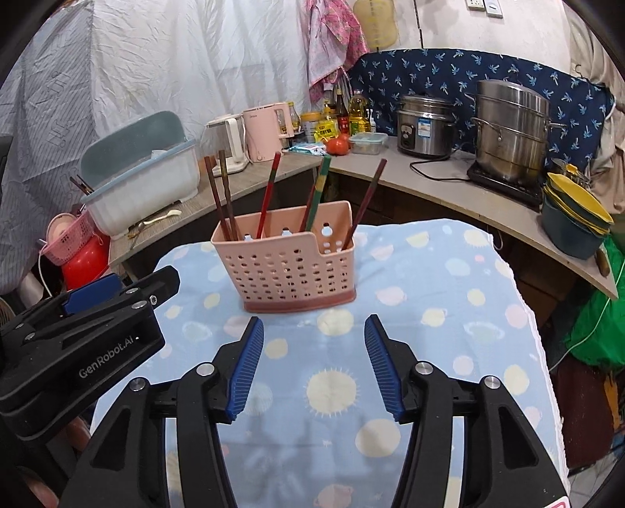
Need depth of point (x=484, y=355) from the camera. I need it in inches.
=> About 10.2 in
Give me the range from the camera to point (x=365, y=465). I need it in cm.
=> About 19.3 cm
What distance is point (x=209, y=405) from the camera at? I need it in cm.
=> About 6.3 cm
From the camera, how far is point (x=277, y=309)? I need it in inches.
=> About 15.0 in
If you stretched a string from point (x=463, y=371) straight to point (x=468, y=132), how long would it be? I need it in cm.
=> About 113.1 cm
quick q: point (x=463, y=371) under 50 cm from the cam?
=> Yes
